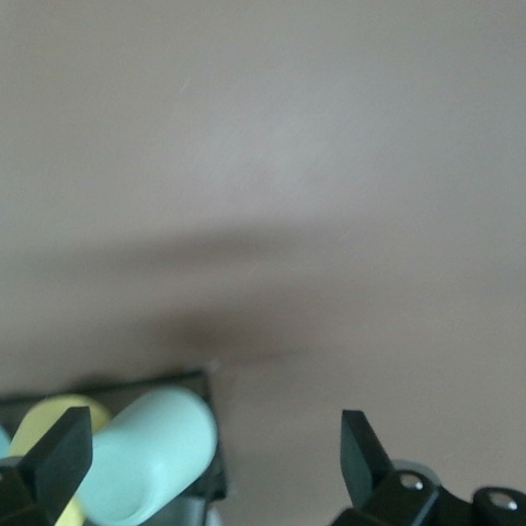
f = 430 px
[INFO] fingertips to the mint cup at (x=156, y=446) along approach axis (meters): 0.098
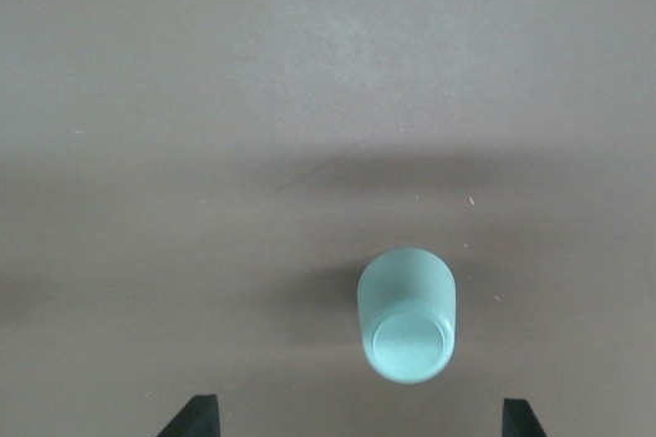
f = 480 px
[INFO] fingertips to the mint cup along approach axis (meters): 0.150
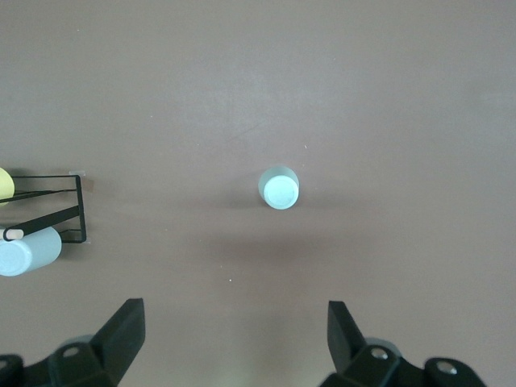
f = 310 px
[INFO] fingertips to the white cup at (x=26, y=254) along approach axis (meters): 0.290
